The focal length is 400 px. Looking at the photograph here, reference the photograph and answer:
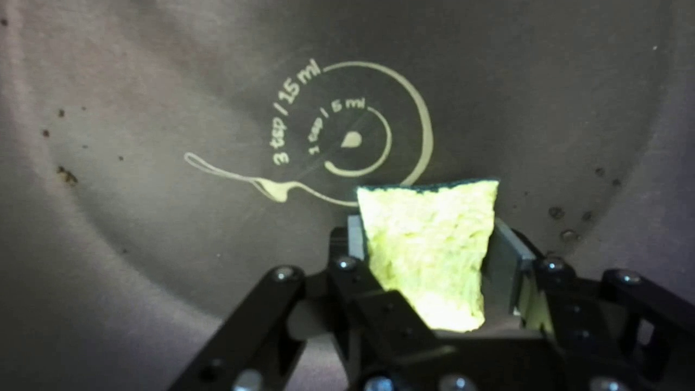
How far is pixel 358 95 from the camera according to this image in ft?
0.47

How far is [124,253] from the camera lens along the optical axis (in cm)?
17.6

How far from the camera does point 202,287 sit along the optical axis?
187 millimetres

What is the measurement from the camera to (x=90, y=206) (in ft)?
0.54

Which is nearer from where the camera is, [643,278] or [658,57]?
[643,278]

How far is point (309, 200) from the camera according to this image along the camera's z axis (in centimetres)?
16.3

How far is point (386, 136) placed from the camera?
0.15 metres

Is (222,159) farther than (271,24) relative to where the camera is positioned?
Yes

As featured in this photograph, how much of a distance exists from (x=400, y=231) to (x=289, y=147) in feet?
0.17

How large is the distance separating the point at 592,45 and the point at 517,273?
0.08 m

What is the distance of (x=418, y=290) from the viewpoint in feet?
0.50

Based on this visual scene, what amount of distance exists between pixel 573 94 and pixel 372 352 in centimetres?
11.8

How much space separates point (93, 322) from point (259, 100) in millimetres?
141

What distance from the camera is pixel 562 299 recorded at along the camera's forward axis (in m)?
0.10

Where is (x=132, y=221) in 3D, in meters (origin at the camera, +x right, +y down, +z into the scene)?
(-0.091, 0.011, 0.168)

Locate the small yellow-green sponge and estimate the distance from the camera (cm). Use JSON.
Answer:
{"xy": [432, 238], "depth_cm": 14.9}

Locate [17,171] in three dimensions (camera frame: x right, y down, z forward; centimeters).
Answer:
(-12.5, -0.9, 15.2)

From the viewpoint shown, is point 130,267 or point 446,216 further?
point 130,267
